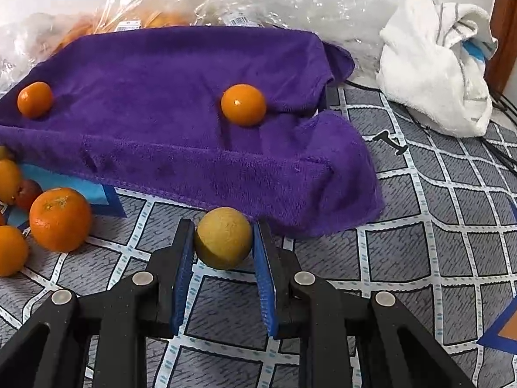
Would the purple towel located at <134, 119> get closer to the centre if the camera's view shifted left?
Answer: yes
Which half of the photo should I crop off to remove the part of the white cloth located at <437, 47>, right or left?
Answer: right
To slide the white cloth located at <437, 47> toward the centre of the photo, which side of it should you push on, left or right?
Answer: right
